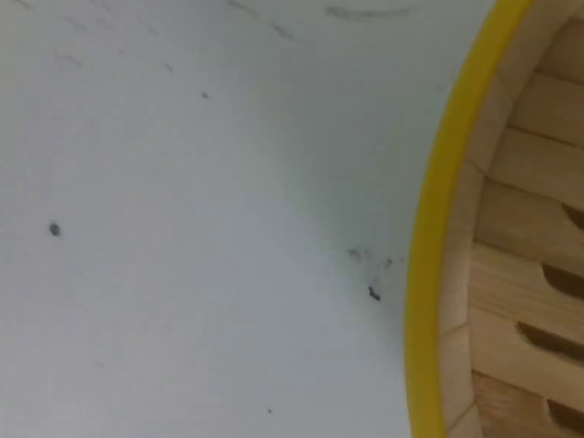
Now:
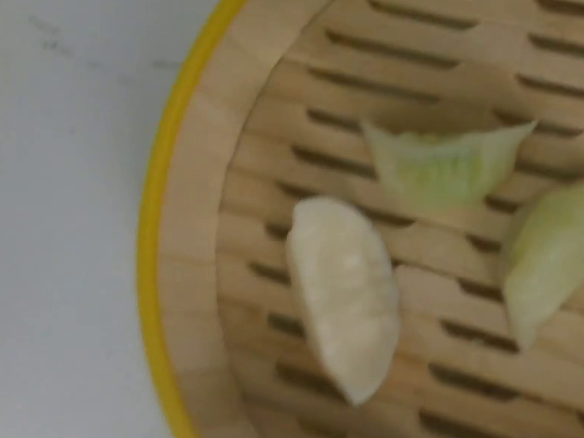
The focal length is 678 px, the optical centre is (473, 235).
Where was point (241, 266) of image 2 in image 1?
[508, 328]
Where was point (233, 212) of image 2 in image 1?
[495, 248]
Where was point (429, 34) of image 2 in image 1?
out of view
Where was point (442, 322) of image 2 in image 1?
out of view
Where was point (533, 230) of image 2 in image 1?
out of view
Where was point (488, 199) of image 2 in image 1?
out of view
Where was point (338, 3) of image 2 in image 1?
out of view
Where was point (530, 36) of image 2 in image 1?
out of view
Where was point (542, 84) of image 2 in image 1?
out of view
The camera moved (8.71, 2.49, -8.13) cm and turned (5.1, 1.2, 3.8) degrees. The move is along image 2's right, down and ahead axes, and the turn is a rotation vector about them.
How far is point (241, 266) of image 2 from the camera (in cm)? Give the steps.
In image 1: (508, 328)
Lens distortion: small
Corrected for the turn = (508, 328) rotated by (-5.1, -1.2, -3.8) degrees = (502, 388)
Shift in x = 502 - 241 = 261 px
Pixels from centre = 502 - 473 = 29 px
Depth = (focal length * move right - pixels from centre * move ahead) / shift = (678 * 8.71 - 29 * (-8.13)) / 261 = (5905.38 - (-235.77)) / 261 = 6141.15 / 261 = 23.5 cm
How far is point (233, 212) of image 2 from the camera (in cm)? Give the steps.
In image 1: (495, 248)
Lens distortion: small
Corrected for the turn = (495, 248) rotated by (-5.1, -1.2, -3.8) degrees = (484, 308)
Shift in x = 484 - 233 = 251 px
Pixels from centre = 484 - 473 = 11 px
Depth = (focal length * move right - pixels from centre * move ahead) / shift = (678 * 8.71 - 11 * (-8.13)) / 251 = (5905.38 - (-89.43)) / 251 = 5994.81 / 251 = 23.9 cm
